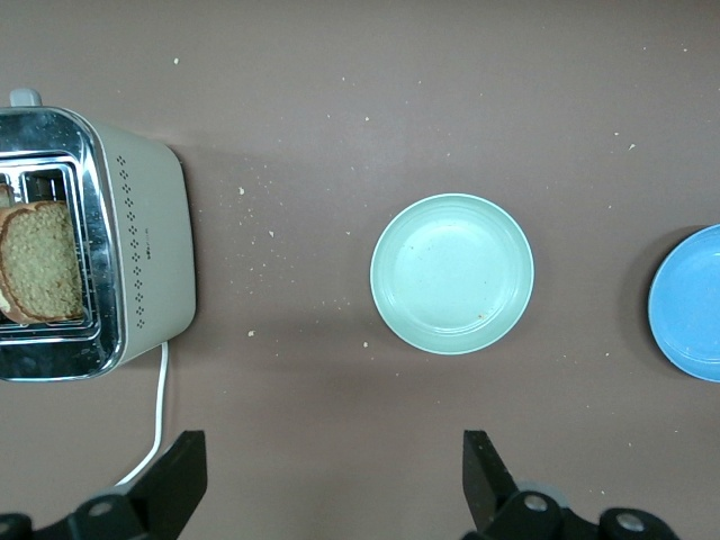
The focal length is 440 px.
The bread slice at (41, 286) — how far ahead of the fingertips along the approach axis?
Still 21.2 cm.
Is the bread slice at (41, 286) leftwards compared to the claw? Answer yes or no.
Yes
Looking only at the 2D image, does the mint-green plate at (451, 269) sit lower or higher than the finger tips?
In the 2D image, the mint-green plate at (451, 269) appears higher than the finger tips.
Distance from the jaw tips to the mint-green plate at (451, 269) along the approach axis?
Approximately 38.6 cm.
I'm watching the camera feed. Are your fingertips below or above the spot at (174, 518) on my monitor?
In the image, the fingertips are above the spot at (174, 518).
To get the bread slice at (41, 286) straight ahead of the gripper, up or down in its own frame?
The gripper should go up.
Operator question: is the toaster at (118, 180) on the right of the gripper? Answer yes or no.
No
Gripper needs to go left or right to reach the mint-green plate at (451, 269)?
Right, that's it.
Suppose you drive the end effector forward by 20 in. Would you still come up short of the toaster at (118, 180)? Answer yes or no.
No
